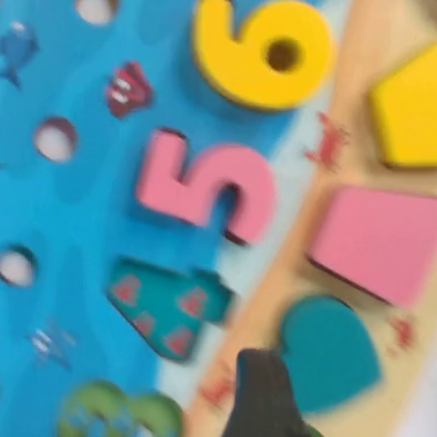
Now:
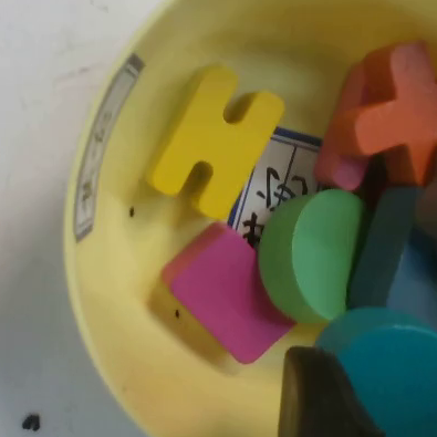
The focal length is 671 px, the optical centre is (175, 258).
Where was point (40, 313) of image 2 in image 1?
out of view
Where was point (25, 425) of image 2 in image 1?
out of view
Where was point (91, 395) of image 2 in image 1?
out of view
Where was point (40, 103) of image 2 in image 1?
out of view
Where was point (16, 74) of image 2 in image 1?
out of view
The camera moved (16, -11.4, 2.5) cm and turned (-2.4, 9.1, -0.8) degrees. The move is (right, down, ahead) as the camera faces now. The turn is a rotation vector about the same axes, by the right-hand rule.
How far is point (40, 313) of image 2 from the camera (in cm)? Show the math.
In image 1: out of view, so can't triangulate
Depth ≈ 17.5 cm
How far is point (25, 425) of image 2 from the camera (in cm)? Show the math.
In image 1: out of view, so can't triangulate
Depth ≈ 17.8 cm
